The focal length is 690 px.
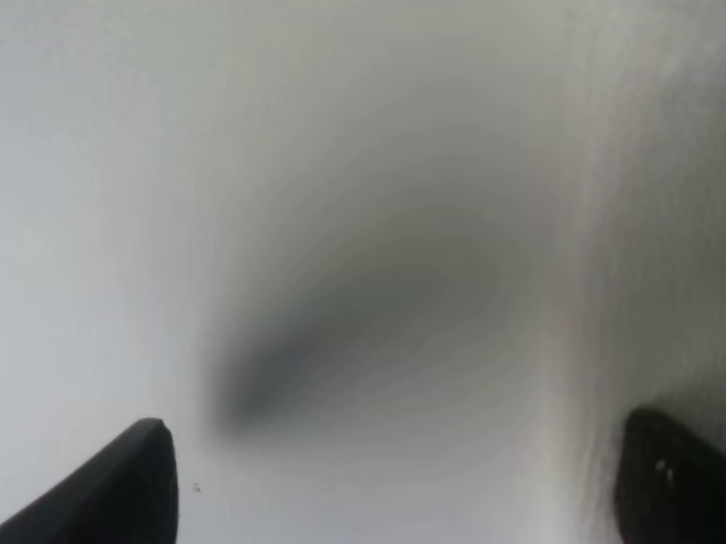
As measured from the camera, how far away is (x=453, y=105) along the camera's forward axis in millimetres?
115

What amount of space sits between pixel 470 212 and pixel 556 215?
1.4 cm

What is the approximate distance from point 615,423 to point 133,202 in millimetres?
95

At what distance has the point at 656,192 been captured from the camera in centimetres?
10.9

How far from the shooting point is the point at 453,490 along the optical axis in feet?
0.445

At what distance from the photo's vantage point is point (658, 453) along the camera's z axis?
98 mm

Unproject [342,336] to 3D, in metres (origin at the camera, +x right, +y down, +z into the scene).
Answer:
(-0.004, 0.013, 0.128)

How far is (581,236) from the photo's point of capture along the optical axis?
0.377 feet

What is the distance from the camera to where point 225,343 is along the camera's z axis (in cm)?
13.5

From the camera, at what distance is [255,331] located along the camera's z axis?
13.3 centimetres

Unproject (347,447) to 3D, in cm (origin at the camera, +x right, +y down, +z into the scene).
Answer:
(-0.3, 3.5, 13.5)

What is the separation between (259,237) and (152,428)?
0.041m

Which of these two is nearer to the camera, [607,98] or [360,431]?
[607,98]

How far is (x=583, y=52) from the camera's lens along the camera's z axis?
0.108m

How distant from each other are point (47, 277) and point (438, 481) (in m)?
0.085

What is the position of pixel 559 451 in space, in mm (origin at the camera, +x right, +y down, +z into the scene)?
(37, 34, 128)

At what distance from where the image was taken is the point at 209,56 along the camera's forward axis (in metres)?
0.119

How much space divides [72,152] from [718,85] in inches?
4.22

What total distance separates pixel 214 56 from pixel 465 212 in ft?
0.167
